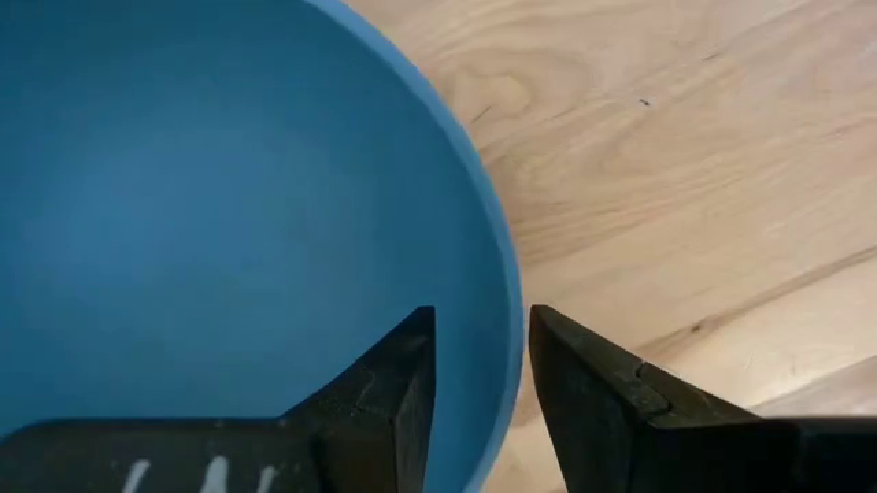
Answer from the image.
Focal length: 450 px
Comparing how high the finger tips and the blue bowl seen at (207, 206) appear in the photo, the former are lower.
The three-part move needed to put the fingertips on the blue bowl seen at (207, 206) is 8.6 centimetres left, 2.0 centimetres up and 4.2 centimetres forward.
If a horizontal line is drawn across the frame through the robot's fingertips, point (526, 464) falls below it.
